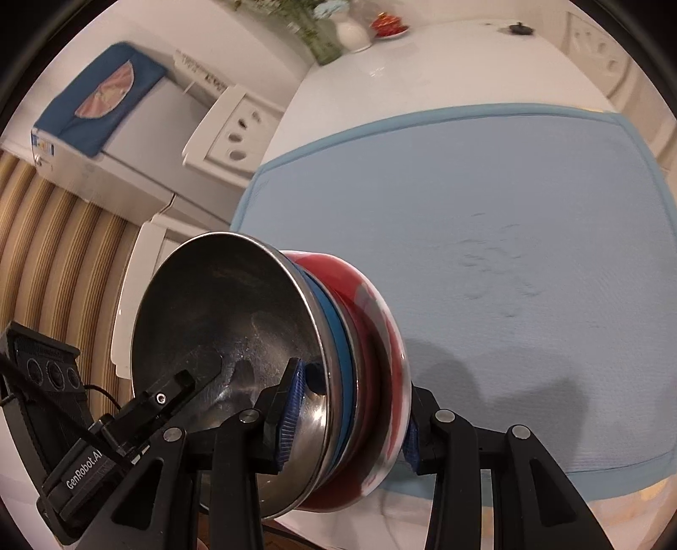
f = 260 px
[request] What is the direct line distance between the spot at pixel <189, 218> and the spot at pixel <403, 218>?
a. 101 cm
b. 167 cm
c. 61 cm
[reply] a
[request] What is the direct line distance between the spot at pixel <196, 169> and the spot at pixel <479, 110>?
a. 87 cm
b. 41 cm
c. 60 cm
[reply] c
[request] What is the direct line distance between the spot at pixel <405, 335> and the spot at pixel <338, 441>?
a. 38 cm
b. 18 cm
[reply] b
[request] Can you tell if the spot at pixel <189, 218> is closer to the camera than the spot at pixel <403, 218>?
a. No
b. Yes
[reply] a
[request] Depth estimate for the spot at pixel <338, 441>, please.
a. 8 cm
b. 14 cm
[reply] a
